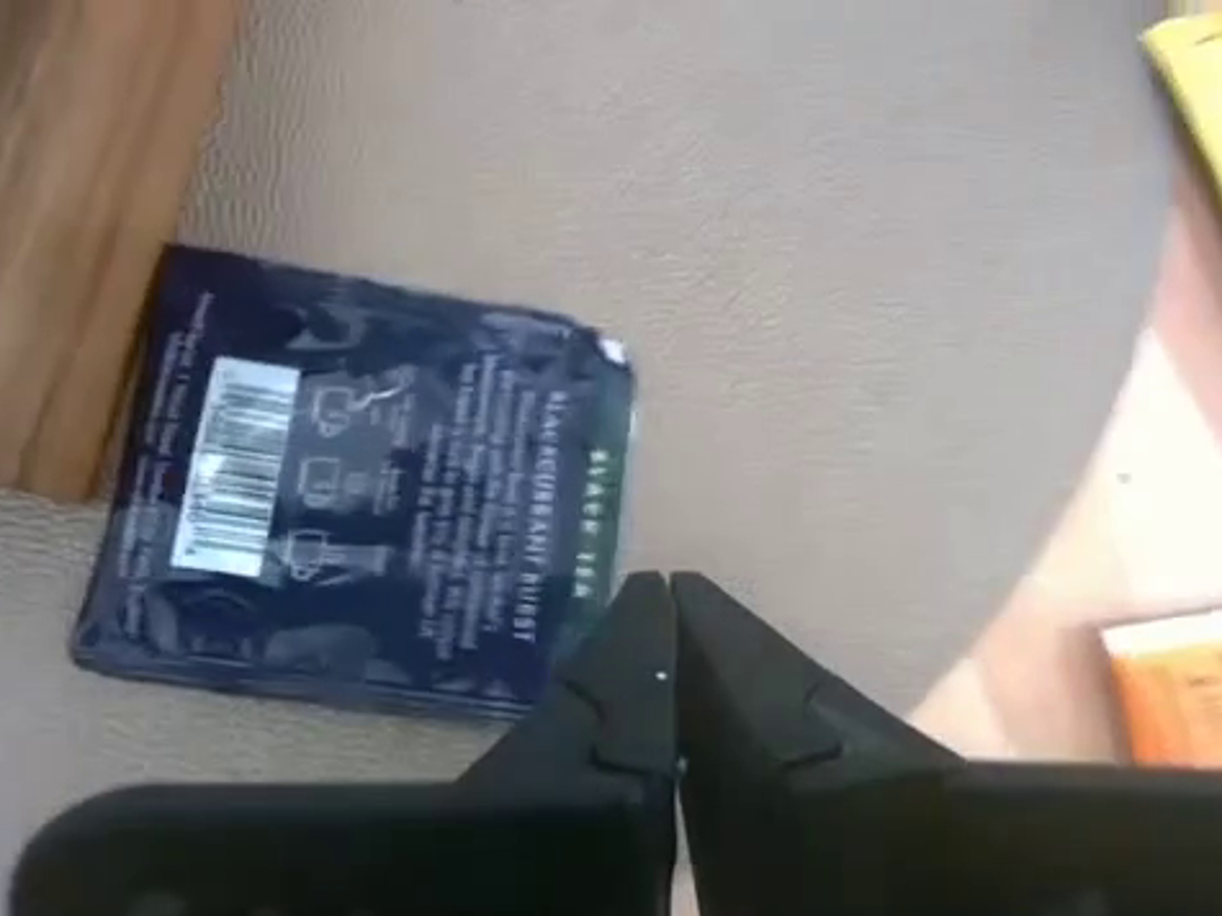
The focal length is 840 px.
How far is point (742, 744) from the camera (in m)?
0.070
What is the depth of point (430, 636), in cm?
11.9
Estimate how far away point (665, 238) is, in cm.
14.9
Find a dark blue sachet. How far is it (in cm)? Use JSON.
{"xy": [364, 515], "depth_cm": 11.9}
